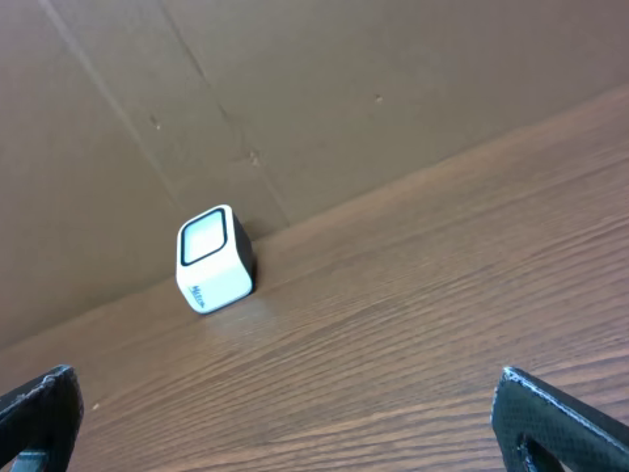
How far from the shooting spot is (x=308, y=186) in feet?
2.111

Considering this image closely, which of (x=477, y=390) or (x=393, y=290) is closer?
(x=477, y=390)

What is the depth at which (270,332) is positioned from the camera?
1.488 feet

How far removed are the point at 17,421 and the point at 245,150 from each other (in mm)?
575

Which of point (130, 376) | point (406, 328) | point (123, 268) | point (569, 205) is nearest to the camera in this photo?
point (406, 328)

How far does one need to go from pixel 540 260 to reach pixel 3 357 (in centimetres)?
94.0

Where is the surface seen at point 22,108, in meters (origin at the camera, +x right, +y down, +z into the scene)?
(-0.439, -0.192, 0.605)

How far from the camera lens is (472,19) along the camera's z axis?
0.523 m

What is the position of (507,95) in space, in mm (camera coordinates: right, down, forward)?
(249, -182, 564)

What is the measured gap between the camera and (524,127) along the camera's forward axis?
57.9 cm

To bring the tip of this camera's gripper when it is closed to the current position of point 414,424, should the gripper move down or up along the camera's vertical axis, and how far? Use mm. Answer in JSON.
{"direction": "down", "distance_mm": 91}

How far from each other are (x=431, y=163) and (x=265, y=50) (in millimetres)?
277

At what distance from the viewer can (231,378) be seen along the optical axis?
0.418 meters

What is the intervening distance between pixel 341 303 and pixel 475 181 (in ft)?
0.748

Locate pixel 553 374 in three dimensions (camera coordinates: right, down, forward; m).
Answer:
(0.150, 0.087, 0.276)

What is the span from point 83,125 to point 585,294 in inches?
25.65

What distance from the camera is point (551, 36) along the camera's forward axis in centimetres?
52.8

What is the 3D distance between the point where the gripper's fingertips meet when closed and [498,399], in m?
0.047

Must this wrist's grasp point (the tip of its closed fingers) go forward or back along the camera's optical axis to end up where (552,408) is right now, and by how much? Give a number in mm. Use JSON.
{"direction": "back", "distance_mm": 17}

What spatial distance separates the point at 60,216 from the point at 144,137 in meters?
0.229

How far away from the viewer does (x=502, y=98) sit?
1.859ft

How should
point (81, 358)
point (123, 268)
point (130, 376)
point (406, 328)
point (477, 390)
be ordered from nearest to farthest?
point (477, 390) → point (406, 328) → point (130, 376) → point (81, 358) → point (123, 268)

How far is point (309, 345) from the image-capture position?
0.406 m

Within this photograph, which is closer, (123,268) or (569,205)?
(569,205)

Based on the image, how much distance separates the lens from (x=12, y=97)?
598 mm

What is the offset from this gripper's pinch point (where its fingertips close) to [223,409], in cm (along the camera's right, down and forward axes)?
(-7.7, 12.5, 29.1)

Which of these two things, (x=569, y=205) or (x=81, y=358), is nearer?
(x=569, y=205)
